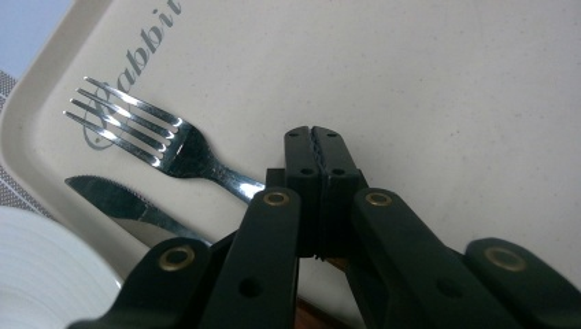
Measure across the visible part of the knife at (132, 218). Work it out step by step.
Physical size ~ 1.5 cm
Endpoints: (125, 229), (145, 199)
Apparent size = sqrt((145 - 125)**2 + (229 - 199)**2) = 36 px
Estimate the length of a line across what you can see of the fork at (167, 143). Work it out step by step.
Physical size ~ 2.4 cm
Endpoints: (154, 166), (182, 118)
Apparent size = sqrt((182 - 154)**2 + (166 - 118)**2) = 56 px
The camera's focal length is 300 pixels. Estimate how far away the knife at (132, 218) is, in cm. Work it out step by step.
Depth = focal length * physical size / apparent size = 300 * 1.5 / 36 = 12.5 cm
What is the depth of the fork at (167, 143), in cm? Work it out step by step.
Depth = focal length * physical size / apparent size = 300 * 2.4 / 56 = 12.9 cm
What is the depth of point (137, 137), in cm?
13.4
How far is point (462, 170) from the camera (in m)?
0.097
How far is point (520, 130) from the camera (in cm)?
9.6
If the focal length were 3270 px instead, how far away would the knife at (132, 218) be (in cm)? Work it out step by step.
Depth = focal length * physical size / apparent size = 3270 * 1.5 / 36 = 136.2 cm
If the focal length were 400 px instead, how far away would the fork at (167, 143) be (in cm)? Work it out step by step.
Depth = focal length * physical size / apparent size = 400 * 2.4 / 56 = 17.1 cm
